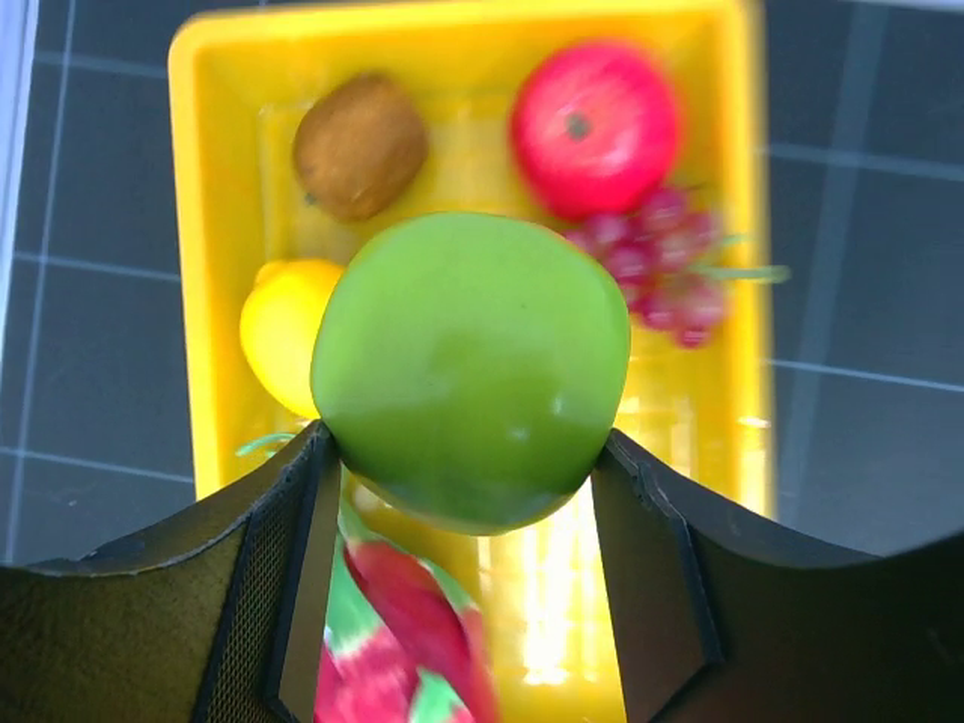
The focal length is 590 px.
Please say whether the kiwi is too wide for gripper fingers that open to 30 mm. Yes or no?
yes
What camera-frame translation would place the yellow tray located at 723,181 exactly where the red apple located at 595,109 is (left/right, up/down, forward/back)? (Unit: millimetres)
left 55 mm, up 25 mm, back 12 mm
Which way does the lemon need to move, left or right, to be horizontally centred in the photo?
right
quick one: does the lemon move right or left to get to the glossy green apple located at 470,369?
right
